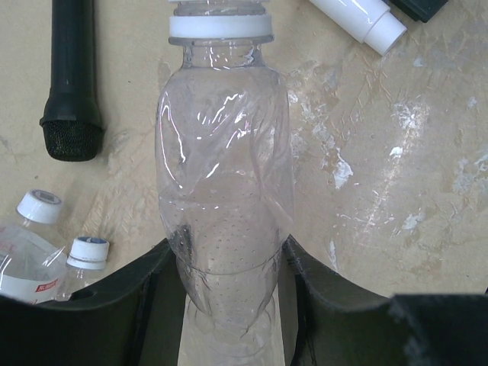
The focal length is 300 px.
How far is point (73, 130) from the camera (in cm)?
25.2
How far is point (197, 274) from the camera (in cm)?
9.7
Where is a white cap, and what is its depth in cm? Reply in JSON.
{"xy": [40, 206], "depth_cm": 24.3}
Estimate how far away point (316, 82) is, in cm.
25.9
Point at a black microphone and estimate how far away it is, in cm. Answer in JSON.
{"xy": [70, 122], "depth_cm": 24.9}
